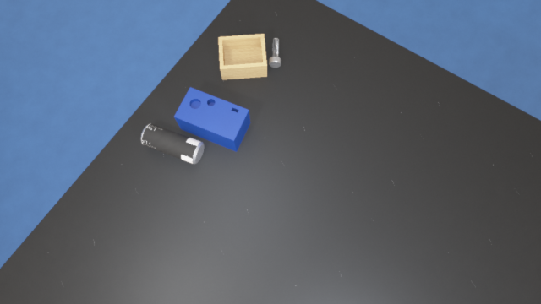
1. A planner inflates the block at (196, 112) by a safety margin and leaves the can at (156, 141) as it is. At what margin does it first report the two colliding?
~1.7 centimeters
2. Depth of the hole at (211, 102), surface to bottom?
~1.9 centimeters
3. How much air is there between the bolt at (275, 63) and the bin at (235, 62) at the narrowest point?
~0.7 centimeters
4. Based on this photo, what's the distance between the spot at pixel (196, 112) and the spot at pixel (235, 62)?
~19.4 centimeters
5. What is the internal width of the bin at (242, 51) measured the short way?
~7.1 centimeters
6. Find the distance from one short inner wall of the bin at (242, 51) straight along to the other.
~9.3 centimeters
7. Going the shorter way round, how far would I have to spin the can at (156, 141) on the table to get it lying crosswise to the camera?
~21 deg
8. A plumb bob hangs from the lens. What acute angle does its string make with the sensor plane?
~71 deg
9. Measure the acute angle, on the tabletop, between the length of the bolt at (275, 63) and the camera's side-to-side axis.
~88 deg
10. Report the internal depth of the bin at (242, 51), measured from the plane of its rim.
~4.2 centimeters
